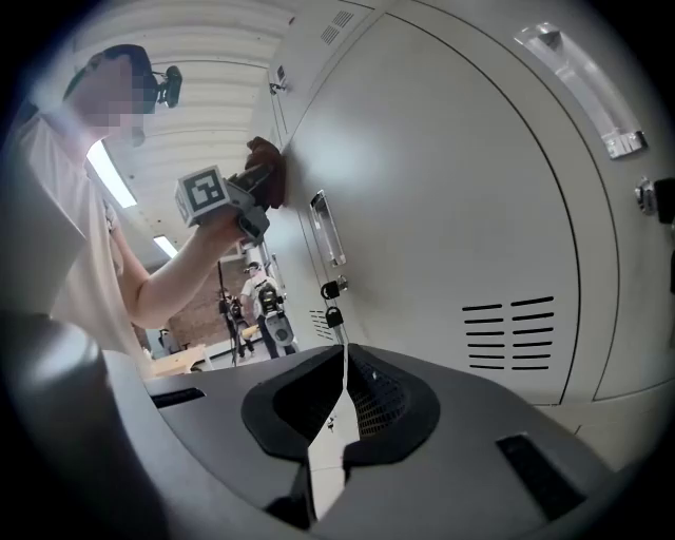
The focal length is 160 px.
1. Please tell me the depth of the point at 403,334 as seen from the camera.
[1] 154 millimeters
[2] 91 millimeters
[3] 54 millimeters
1
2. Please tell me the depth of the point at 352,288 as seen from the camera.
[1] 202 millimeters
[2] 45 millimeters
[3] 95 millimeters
1
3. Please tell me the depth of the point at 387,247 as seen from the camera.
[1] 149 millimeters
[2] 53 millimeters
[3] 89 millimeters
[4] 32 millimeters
1
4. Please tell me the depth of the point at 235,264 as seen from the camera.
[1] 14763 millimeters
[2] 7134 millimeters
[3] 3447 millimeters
3
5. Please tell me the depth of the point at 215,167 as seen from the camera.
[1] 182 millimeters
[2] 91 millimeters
1
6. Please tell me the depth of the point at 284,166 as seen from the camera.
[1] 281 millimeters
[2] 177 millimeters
1
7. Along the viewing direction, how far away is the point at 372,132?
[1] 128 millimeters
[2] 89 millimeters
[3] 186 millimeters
1
